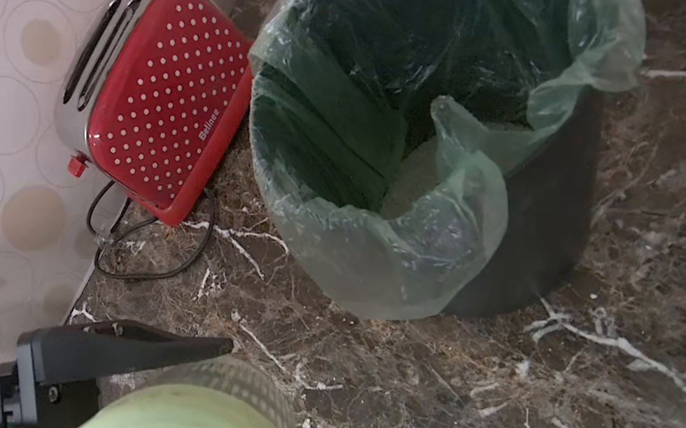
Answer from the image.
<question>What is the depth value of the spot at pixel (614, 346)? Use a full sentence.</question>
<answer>The depth at the spot at pixel (614, 346) is 42.6 cm.</answer>
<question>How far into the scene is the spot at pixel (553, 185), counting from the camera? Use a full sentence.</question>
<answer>The spot at pixel (553, 185) sits 28.5 cm from the camera.</answer>
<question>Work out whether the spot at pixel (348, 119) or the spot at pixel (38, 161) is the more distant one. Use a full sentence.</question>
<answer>Between the spot at pixel (348, 119) and the spot at pixel (38, 161), the one lying at greater depth is the spot at pixel (38, 161).</answer>
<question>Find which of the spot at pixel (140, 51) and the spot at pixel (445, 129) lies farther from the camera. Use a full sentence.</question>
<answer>Of the two, the spot at pixel (140, 51) and the spot at pixel (445, 129), the farther is the spot at pixel (140, 51).</answer>
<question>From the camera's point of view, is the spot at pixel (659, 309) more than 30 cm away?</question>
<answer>yes</answer>
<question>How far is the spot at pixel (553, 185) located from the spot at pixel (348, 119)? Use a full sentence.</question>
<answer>The segment joining the spot at pixel (553, 185) and the spot at pixel (348, 119) has a length of 17.3 cm.</answer>
